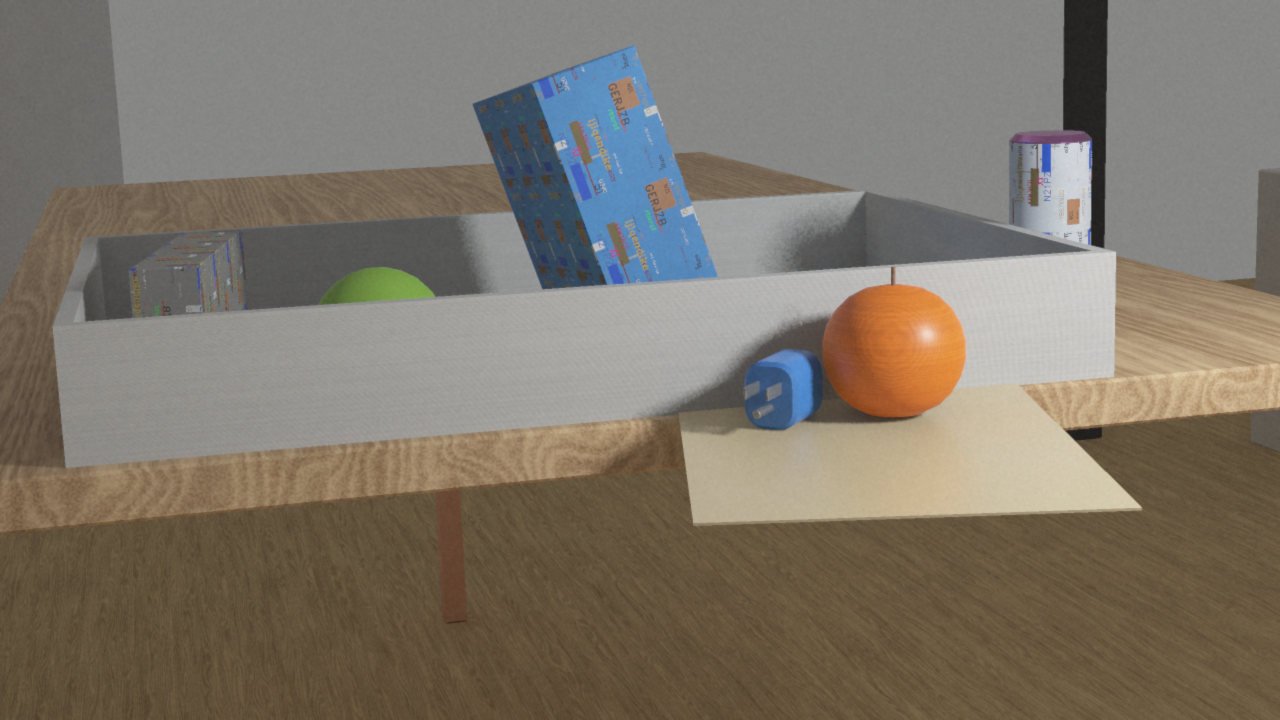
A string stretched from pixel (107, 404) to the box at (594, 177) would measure 300 millimetres.
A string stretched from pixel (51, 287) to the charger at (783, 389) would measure 866 millimetres.
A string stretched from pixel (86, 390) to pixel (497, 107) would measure 340 millimetres.
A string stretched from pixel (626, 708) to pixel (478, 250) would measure 1475 millimetres.
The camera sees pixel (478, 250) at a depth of 1414 millimetres.
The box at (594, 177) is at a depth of 1086 millimetres.
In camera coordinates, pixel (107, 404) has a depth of 986 millimetres.
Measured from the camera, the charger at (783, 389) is 1003 millimetres away.
